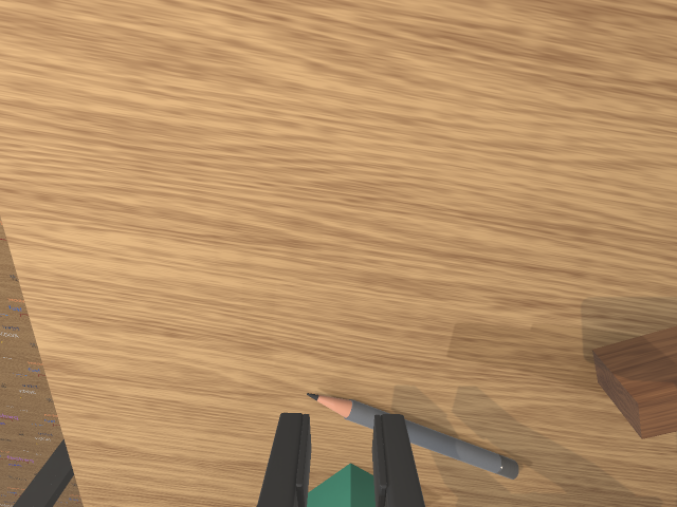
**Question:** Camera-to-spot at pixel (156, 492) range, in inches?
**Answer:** 9.8 inches.

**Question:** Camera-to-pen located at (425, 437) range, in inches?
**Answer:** 8.0 inches.

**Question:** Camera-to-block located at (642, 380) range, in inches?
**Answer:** 6.3 inches.

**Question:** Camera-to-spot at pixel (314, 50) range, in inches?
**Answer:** 4.9 inches.

